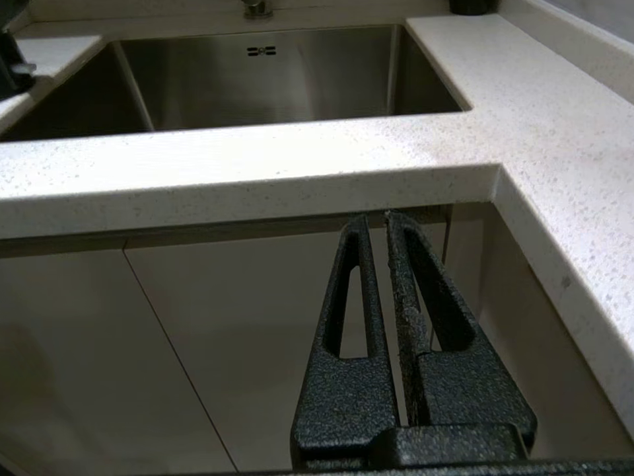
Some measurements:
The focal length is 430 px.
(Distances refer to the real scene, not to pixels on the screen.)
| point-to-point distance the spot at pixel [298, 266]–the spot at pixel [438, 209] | 15.2 centimeters |
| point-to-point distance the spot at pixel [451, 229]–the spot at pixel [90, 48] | 63.7 centimeters |
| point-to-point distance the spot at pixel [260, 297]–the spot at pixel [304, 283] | 5.2 centimeters |
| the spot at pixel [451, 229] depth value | 41.6 centimeters |
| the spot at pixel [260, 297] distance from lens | 47.0 centimeters |
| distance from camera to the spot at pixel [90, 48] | 69.8 centimeters |
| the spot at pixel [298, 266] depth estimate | 44.1 centimeters |
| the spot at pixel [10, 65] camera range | 51.9 centimeters |
